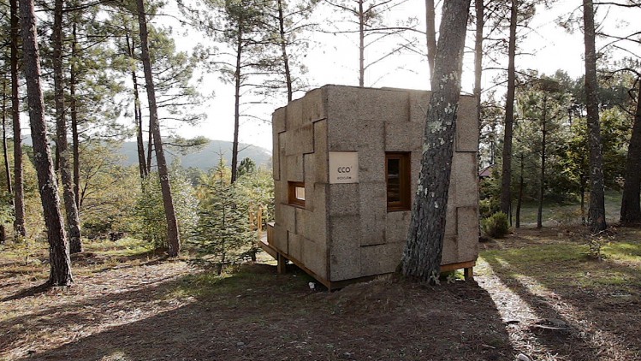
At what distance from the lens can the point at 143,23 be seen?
850 cm

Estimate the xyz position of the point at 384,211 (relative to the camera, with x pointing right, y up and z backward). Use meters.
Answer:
(0.90, -0.43, -5.09)

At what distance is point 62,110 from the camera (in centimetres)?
876

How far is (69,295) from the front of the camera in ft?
20.0

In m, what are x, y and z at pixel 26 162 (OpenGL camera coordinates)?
(-21.61, 1.40, -27.60)

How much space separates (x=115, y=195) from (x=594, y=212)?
21.1m

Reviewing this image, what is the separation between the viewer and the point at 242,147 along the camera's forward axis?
50.0 feet

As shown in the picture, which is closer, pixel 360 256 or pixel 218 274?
pixel 360 256

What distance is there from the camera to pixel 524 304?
4.06 meters

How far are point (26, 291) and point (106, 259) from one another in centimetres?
313

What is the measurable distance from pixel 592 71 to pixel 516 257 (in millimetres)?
5628

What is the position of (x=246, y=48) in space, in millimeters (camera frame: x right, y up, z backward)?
(-2714, 4916, -13502)

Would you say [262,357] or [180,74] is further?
[180,74]

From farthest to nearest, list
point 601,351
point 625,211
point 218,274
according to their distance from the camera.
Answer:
point 625,211
point 218,274
point 601,351

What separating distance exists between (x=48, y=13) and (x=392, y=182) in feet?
32.2

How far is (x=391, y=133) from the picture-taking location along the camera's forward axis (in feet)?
16.6

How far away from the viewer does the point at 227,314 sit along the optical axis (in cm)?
477

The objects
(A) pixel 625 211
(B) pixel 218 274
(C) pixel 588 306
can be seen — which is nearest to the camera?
(C) pixel 588 306

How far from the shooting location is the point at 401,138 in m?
5.14

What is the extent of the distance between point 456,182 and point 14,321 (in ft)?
20.2

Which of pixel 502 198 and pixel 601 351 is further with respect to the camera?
pixel 502 198

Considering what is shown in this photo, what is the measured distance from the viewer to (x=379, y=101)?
4971 mm

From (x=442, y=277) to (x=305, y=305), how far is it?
2.12m
